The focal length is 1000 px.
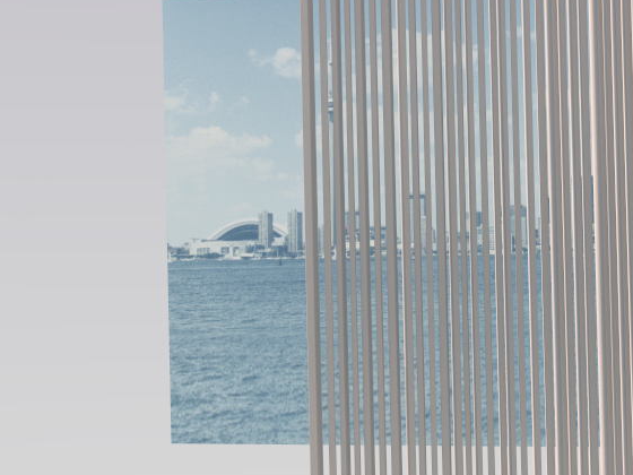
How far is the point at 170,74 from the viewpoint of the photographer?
109ft

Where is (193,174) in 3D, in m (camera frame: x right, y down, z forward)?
(-4.04, -2.06, 33.13)

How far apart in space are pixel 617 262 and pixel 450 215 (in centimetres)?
47

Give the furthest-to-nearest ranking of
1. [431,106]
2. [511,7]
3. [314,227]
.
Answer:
[431,106], [511,7], [314,227]

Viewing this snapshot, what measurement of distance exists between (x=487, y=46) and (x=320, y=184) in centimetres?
683

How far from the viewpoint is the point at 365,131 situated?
2099 mm

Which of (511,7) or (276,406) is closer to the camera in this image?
(511,7)

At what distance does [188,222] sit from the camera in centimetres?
3313

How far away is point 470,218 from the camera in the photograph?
2163 millimetres

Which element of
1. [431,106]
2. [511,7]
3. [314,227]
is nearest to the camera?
[314,227]

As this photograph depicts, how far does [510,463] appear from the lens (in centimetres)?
219

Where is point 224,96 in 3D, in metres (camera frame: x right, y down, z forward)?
(-3.02, -4.61, 32.98)

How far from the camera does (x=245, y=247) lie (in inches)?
1290

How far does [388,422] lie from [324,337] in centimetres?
336

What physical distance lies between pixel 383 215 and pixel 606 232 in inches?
1171

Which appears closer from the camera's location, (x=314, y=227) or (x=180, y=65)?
(x=314, y=227)

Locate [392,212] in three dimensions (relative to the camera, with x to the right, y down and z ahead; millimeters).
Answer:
(159, -53, 2081)

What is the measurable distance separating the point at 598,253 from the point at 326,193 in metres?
0.69

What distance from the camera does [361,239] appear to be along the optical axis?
6.76ft

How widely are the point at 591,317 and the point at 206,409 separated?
31417mm

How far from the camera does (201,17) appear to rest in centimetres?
3320

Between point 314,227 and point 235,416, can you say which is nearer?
point 314,227

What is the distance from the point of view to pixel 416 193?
2103mm
